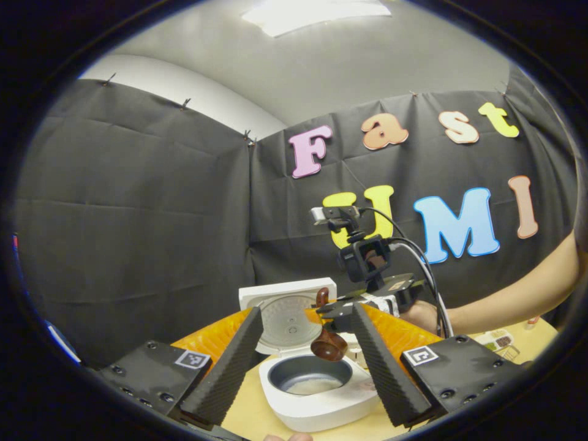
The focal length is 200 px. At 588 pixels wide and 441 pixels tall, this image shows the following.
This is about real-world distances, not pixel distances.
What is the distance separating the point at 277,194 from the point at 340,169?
15.78 inches

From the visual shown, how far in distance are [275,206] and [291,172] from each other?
253 mm

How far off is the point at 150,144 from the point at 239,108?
154.0 centimetres

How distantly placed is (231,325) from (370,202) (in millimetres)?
870

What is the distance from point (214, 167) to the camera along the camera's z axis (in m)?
1.072

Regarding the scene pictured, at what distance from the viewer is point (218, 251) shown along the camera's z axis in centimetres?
96.0

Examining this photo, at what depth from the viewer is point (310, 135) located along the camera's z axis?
1.115m

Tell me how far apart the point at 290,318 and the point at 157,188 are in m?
0.842

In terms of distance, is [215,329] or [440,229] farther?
[440,229]

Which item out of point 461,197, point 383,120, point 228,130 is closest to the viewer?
point 461,197

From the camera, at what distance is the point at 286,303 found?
1.474 feet

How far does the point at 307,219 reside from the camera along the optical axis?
1023 mm

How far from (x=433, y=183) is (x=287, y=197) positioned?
77.5 cm

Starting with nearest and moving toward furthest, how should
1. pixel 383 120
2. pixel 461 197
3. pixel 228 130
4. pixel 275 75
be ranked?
pixel 461 197 → pixel 383 120 → pixel 228 130 → pixel 275 75

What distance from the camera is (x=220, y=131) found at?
3.897ft

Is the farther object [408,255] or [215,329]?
[408,255]

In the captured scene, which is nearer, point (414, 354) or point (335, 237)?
point (414, 354)

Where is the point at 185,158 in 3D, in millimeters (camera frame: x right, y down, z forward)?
(-600, -390, 916)

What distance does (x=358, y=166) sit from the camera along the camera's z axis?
932 mm

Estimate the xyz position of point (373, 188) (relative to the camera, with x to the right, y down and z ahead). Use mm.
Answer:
(375, -174, 857)

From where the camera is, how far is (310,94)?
199.5cm

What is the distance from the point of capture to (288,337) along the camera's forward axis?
1.580 ft

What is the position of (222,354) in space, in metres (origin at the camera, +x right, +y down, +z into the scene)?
(-0.040, 0.081, 0.077)
